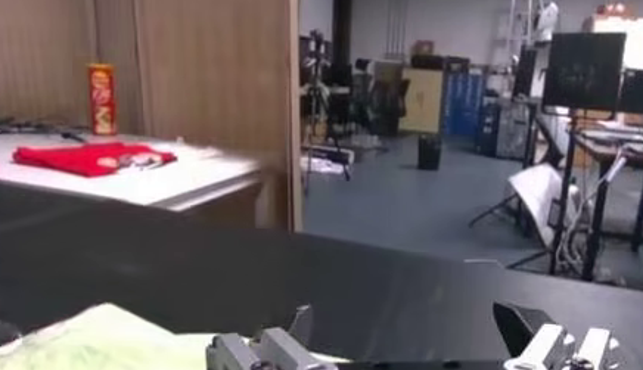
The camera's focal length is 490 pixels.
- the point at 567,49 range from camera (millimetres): 2000
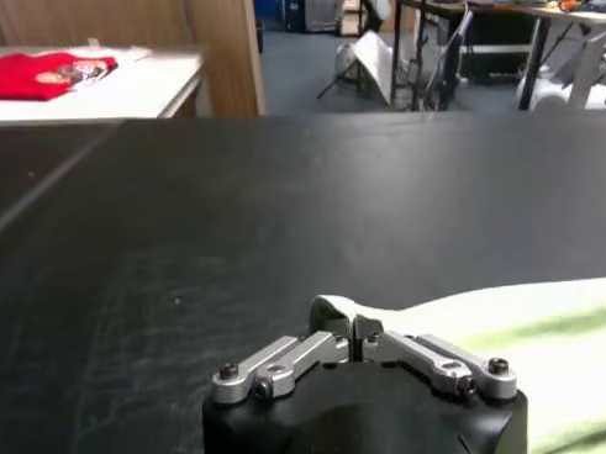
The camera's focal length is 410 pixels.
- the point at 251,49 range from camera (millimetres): 913
